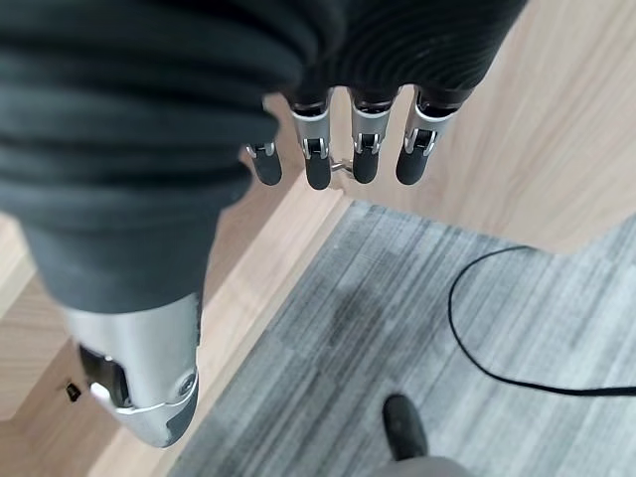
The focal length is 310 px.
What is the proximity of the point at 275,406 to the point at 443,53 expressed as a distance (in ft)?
2.216

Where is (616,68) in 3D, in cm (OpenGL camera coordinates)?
(25.7, 15.1, -25.0)

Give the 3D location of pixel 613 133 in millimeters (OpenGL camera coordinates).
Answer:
(306, 117, -304)

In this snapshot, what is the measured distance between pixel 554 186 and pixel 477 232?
0.645ft

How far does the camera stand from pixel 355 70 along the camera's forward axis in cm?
7.3

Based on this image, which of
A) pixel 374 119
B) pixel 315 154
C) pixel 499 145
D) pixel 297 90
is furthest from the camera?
pixel 499 145

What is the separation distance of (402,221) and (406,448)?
16.83 inches

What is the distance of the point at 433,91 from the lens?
0.307 ft

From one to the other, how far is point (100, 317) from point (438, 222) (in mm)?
680

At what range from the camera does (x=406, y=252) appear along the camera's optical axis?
2.154ft

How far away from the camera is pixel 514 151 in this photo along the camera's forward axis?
38.1 cm

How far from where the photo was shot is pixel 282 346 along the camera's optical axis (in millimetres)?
669

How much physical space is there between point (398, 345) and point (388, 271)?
0.484 ft

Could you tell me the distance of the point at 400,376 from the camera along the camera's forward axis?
59.5 cm

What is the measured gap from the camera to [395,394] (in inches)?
23.20

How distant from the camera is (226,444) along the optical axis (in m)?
0.641

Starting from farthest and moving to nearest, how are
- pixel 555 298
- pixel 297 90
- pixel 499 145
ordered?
pixel 555 298
pixel 499 145
pixel 297 90

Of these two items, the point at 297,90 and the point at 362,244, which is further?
the point at 362,244

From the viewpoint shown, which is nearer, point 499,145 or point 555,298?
point 499,145

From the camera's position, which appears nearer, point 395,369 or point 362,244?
point 395,369

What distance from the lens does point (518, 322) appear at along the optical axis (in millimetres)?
567

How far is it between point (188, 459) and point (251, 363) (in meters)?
0.230

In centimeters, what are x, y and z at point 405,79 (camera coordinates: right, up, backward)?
(2.5, 4.3, -7.7)
